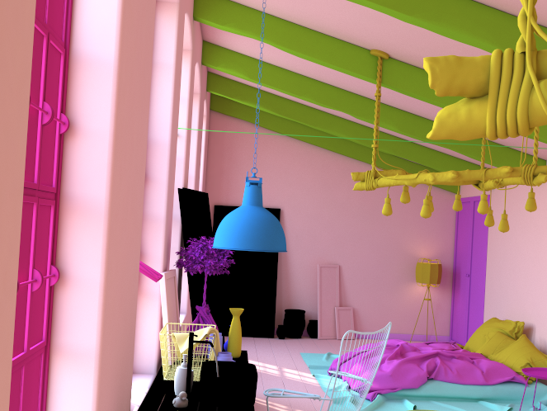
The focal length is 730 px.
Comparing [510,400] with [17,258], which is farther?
[510,400]

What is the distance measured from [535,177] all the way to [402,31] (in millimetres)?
1702

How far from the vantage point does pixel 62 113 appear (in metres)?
2.91

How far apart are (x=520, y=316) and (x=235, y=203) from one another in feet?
17.1

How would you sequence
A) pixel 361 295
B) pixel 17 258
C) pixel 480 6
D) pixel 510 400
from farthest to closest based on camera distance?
pixel 361 295, pixel 510 400, pixel 480 6, pixel 17 258

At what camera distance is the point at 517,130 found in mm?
1560

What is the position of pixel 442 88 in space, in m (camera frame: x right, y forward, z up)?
(0.37, 1.58, 0.25)

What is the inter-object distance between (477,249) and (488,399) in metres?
3.92

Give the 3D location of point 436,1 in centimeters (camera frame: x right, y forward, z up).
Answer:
(116, 519, 145)

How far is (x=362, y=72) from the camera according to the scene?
7.19m

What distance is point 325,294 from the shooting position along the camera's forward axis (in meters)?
12.6

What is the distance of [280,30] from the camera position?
716 cm

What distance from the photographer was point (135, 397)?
477 centimetres

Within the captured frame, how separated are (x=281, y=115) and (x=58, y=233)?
822cm

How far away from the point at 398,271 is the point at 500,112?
38.0ft

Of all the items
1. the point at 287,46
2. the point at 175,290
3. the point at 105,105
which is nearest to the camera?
the point at 105,105

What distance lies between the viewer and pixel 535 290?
943cm

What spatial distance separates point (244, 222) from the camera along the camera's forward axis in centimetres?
493

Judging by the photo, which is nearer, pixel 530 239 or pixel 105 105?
pixel 105 105

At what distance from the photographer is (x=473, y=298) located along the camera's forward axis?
11.9 m

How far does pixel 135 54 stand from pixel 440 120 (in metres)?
2.10

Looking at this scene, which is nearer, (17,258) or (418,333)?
(17,258)

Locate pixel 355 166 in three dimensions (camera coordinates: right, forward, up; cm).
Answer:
(145, 1292, 69)
